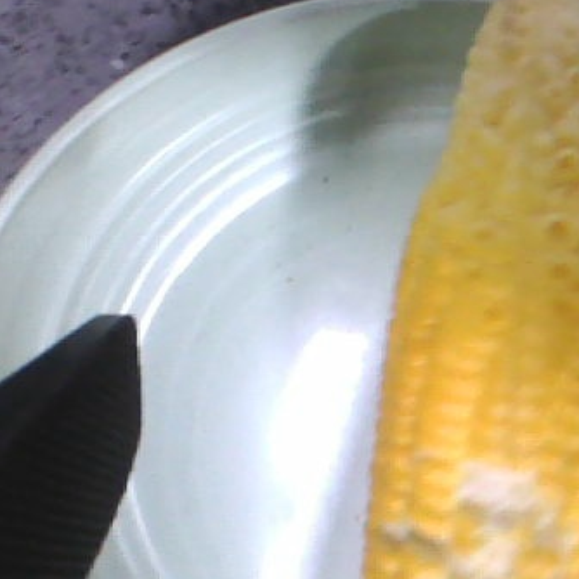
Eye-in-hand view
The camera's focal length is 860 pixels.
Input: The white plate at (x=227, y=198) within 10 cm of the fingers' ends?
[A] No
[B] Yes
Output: B
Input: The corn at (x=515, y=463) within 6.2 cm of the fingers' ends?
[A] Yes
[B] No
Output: A
